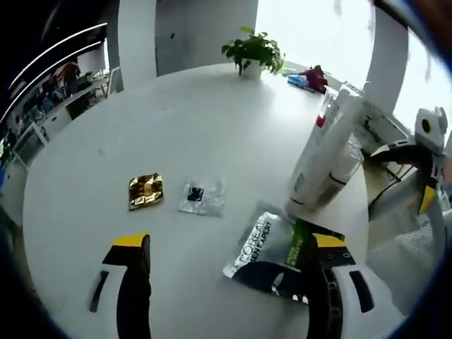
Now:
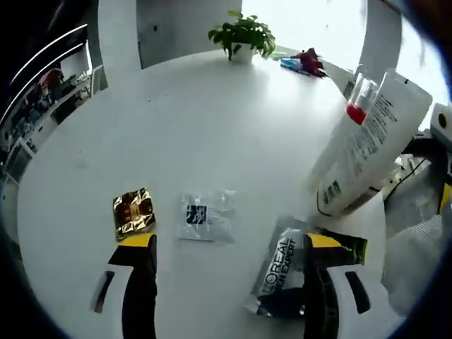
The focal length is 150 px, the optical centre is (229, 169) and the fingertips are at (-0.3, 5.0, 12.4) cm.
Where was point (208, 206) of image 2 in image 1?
[205, 189]
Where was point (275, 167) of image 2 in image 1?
[264, 165]
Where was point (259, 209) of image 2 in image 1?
[244, 195]
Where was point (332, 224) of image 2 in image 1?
[307, 215]
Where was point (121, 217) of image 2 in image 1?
[135, 193]
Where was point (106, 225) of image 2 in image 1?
[120, 199]
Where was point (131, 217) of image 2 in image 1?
[144, 193]
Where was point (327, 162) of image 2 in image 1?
[301, 160]
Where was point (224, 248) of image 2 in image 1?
[214, 221]
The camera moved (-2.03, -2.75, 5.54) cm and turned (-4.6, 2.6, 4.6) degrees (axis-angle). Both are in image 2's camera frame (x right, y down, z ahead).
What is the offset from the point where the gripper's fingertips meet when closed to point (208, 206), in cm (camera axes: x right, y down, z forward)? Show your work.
Same point in image 1: (205, 189)
Lens distortion: small
Without the rotation = (205, 189) rotated by (4.6, -2.6, -4.6) degrees = (199, 179)
Shift in y = 179 − 206 = -27 px
Pixels from centre = 179 − 169 = 10 px
Depth = (focal length × move down − pixels from centre × move ahead) / shift = (150 × (-2.75) − 10 × 5.54) / (-27) = (-412.5 − 55.4) / (-27) = -467.9 / (-27) = 17.3 cm
Right of the camera ≈ -2.5 cm
Down from the camera ≈ 4.4 cm
From the fingertips = (right, down, depth) − fingertips = (-2.5, 4.4, 17.3) − (-0.3, 5.0, 12.4) = (-2.2, -0.6, 4.9) cm
Would the fingertips close on that exact spot? no
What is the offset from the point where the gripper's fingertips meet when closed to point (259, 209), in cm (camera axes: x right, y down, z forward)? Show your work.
Same point in image 1: (244, 195)
Lens distortion: small
Without the rotation = (244, 195) rotated by (4.6, -2.6, -4.6) degrees = (239, 182)
Shift in y = 182 − 209 = -27 px
Pixels from centre = 182 − 169 = 13 px
Depth = (focal length × move down − pixels from centre × move ahead) / shift = (150 × (-2.75) − 13 × 5.54) / (-27) = (-412.5 − 72.02) / (-27) = -484.52 / (-27) = 17.9 cm
Right of the camera ≈ 3.7 cm
Down from the camera ≈ 5.0 cm
From the fingertips = (right, down, depth) − fingertips = (3.7, 5.0, 17.9) − (-0.3, 5.0, 12.4) = (4.0, 0.0, 5.5) cm
Would the fingertips close on that exact spot? no
